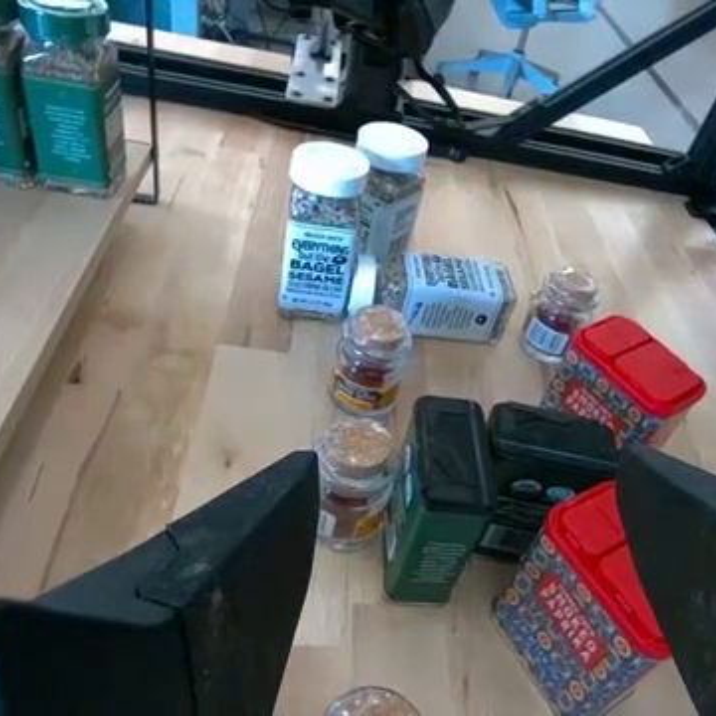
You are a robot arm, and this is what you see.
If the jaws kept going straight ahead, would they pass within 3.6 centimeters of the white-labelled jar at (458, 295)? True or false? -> false
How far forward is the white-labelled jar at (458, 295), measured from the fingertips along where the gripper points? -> 310 millimeters
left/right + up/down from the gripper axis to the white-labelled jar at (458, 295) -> right: 23 millimeters, down: 45 millimeters
